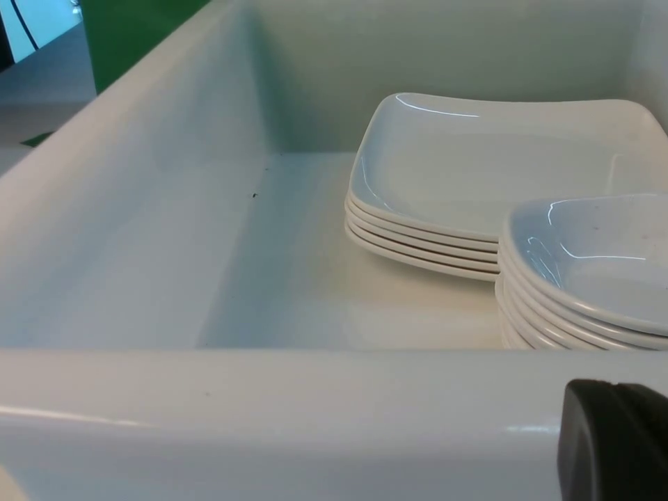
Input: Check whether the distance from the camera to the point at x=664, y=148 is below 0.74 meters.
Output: yes
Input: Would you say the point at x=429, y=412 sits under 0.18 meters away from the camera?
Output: yes
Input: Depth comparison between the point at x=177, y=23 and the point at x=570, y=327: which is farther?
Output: point at x=177, y=23
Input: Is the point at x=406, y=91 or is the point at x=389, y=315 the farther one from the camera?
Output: point at x=406, y=91
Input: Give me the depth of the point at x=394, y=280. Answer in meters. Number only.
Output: 0.414
